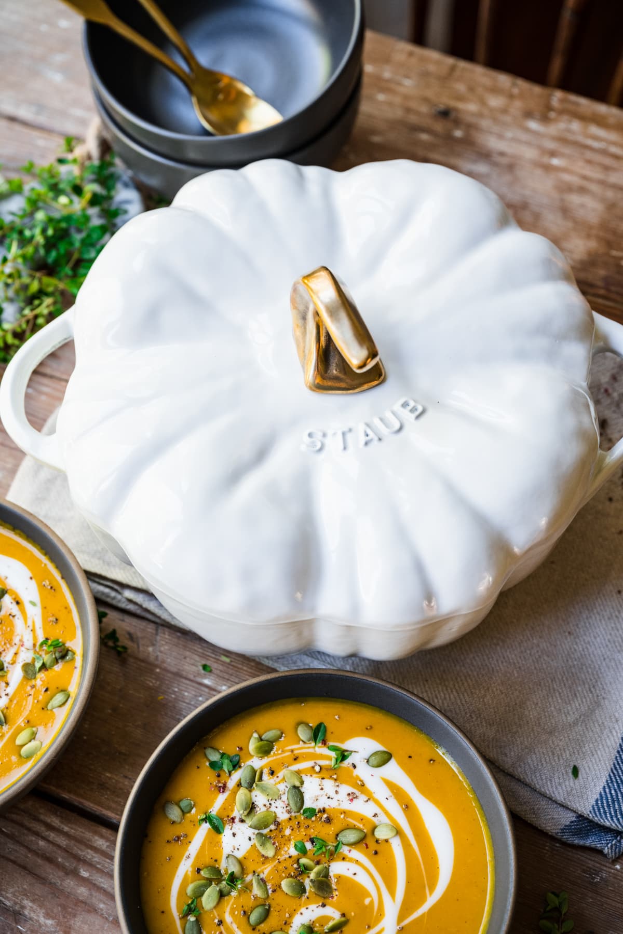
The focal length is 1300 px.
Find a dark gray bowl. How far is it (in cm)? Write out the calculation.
Pixel: (183, 172)
Edges: (123, 159), (349, 135)
Size in the image = sqrt((349 - 123)**2 + (159 - 135)**2) = 227 px
Physical size ~ 13.3 cm
Distance = focal length * physical size / size in the image = 1300 * 13.3 / 227 = 76.2 cm
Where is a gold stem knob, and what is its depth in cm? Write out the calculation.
Pixel: (332, 336)
Edges: (307, 275), (355, 392)
Size in the image = sqrt((355 - 307)**2 + (392 - 275)**2) = 126 px
Physical size ~ 5.7 cm
Distance = focal length * physical size / size in the image = 1300 * 5.7 / 126 = 58.8 cm
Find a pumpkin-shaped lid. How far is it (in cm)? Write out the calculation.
Pixel: (301, 444)
Edges: (69, 392), (588, 396)
Size in the image = sqrt((588 - 69)**2 + (396 - 392)**2) = 519 px
Physical size ~ 24.4 cm
Distance = focal length * physical size / size in the image = 1300 * 24.4 / 519 = 61.1 cm
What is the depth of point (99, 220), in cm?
80.6
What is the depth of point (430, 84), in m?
0.877
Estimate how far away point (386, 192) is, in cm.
64.7
